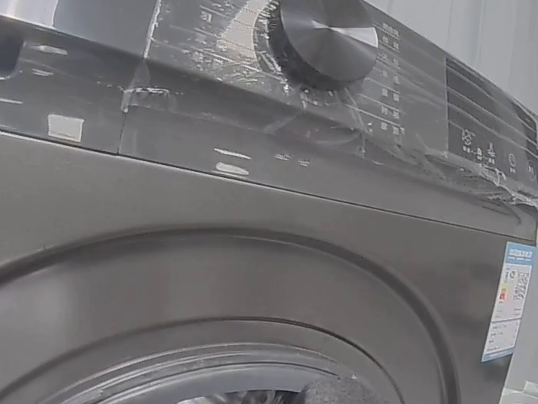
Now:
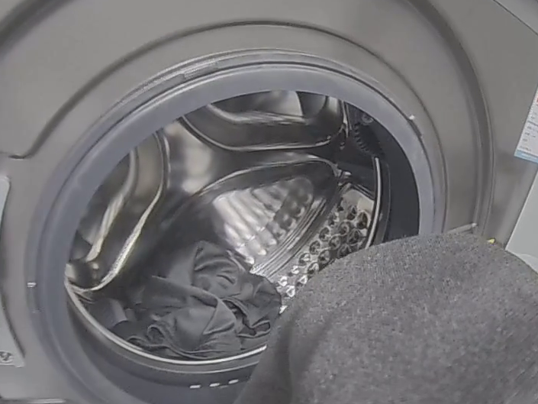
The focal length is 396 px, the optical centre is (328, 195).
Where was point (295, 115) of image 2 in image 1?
hidden
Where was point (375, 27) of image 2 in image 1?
[296, 297]
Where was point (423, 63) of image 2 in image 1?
[359, 314]
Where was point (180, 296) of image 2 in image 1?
out of view
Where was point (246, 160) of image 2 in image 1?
hidden
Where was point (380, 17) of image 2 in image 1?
[300, 285]
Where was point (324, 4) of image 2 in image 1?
[228, 291]
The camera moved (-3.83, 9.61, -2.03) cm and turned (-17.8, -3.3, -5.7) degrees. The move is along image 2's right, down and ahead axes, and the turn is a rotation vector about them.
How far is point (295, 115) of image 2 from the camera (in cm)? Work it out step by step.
Match in image 1: hidden, so can't triangulate
Depth ≈ 58.3 cm
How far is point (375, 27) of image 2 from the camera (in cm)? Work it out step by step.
Match in image 1: (296, 297)
Lens distortion: too large to triangulate
Depth ≈ 24.6 cm
